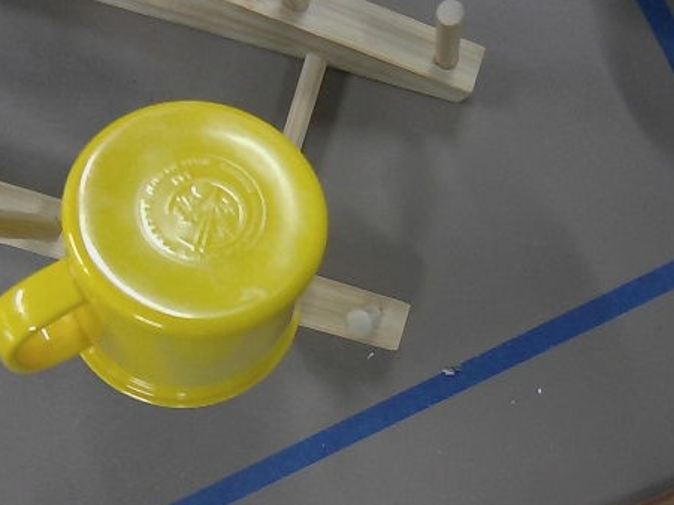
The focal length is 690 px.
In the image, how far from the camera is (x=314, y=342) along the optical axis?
0.278 m

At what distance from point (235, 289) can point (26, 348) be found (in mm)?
61

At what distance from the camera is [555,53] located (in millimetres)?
272

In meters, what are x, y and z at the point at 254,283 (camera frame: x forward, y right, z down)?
(0.175, -0.020, 0.008)

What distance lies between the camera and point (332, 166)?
280mm

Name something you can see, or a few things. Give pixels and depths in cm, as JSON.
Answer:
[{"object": "yellow cup", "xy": [192, 253], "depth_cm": 17.4}]

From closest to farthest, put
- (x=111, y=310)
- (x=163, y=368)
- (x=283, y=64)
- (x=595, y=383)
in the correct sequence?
(x=111, y=310) → (x=163, y=368) → (x=595, y=383) → (x=283, y=64)

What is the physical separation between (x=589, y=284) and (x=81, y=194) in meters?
0.188

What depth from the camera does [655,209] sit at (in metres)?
0.265

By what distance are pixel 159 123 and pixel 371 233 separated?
4.48 inches

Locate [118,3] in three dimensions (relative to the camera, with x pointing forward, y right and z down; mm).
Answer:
(289, -89, -102)

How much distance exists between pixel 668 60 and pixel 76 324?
235 millimetres

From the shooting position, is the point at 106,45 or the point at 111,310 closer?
the point at 111,310

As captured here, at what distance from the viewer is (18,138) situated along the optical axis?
296 millimetres

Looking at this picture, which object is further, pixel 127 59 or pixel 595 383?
pixel 127 59

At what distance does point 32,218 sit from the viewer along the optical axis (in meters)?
0.223

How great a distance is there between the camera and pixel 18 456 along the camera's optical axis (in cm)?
29.0

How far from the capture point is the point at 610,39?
27.0 cm
